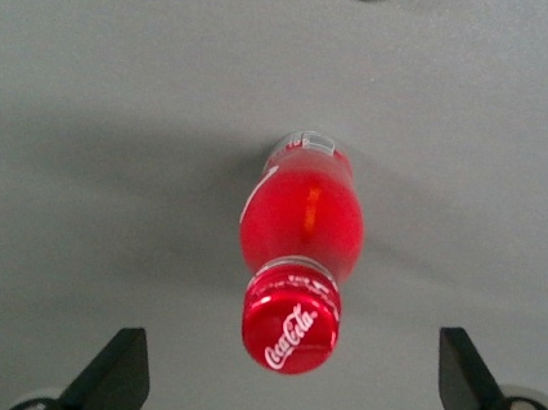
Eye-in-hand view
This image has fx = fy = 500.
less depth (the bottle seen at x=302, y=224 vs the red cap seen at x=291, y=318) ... The red cap.
